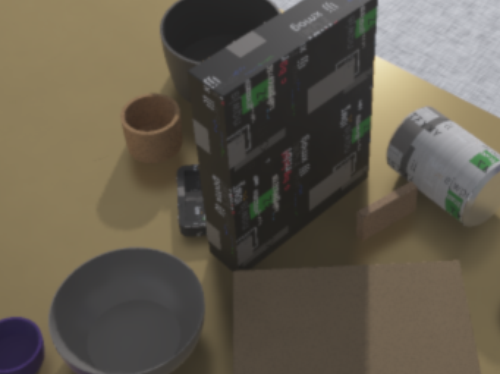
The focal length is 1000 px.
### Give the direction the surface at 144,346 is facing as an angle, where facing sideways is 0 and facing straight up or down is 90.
90 degrees

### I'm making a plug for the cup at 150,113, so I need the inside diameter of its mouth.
5.2 centimeters

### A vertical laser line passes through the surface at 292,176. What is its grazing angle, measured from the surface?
0 degrees

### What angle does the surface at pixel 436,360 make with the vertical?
90 degrees

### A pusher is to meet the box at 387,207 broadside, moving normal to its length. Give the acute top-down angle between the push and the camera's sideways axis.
60 degrees

